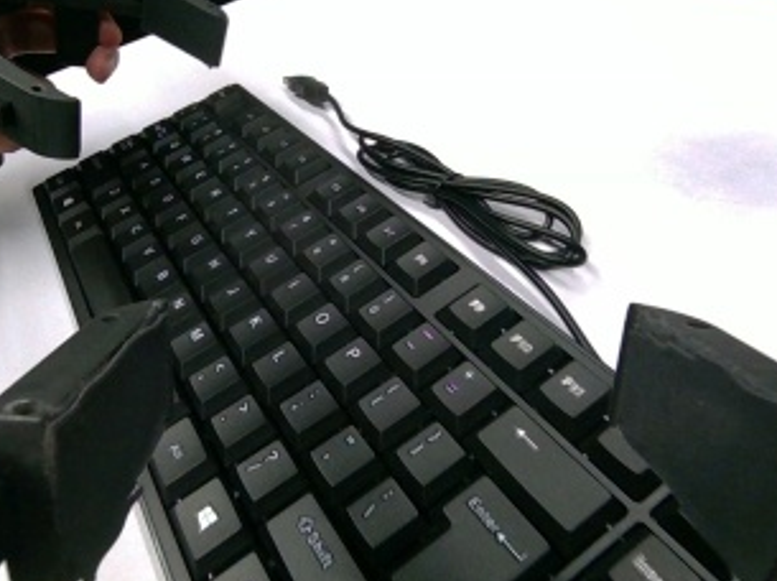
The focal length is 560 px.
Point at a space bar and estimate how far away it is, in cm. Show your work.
Position in the image: (98, 273)
Endpoints: (80, 280), (118, 265)
Size in pixels = sqrt((118 - 80)^2 + (280 - 265)^2) = 41 px
Real size ≈ 1.7 cm
Depth = focal length * real size / size in pixels = 560 * 1.7 / 41 = 23.2 cm
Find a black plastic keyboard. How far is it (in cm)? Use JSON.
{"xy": [393, 452], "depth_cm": 14.8}
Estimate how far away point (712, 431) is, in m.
0.071
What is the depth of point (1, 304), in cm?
25.4
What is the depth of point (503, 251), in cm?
20.7
